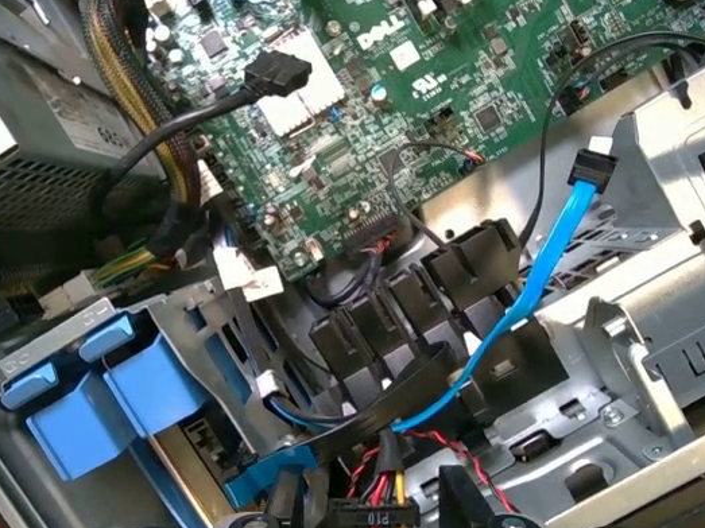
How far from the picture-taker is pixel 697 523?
0.527 feet

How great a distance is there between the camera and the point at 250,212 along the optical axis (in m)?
0.298

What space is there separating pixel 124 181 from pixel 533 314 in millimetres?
192

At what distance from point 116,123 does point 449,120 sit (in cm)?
17.6

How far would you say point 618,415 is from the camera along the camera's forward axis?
0.207 meters

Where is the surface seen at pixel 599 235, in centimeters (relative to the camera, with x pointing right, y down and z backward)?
(13.1, -1.5, -28.7)

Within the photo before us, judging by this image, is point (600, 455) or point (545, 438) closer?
point (600, 455)

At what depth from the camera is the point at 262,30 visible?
0.296 metres

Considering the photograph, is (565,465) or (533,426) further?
(533,426)

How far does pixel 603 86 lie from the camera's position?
300 millimetres

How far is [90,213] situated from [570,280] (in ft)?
0.732

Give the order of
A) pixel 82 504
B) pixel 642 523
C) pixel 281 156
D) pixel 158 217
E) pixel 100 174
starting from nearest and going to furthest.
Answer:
pixel 642 523 → pixel 82 504 → pixel 100 174 → pixel 158 217 → pixel 281 156

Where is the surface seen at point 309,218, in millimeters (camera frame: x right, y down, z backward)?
(-25, -26, -305)

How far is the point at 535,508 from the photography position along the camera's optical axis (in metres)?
0.177

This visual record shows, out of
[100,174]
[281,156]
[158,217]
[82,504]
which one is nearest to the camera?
[82,504]

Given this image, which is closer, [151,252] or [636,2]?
[151,252]

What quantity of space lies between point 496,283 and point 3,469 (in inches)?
7.79

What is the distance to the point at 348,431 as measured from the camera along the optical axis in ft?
0.619

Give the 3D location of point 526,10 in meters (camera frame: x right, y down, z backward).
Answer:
(0.095, -0.140, -0.297)

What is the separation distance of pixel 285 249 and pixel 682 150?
197 mm

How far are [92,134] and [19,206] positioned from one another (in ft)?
0.143

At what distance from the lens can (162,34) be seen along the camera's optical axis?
290 millimetres

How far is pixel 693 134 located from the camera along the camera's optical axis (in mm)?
222
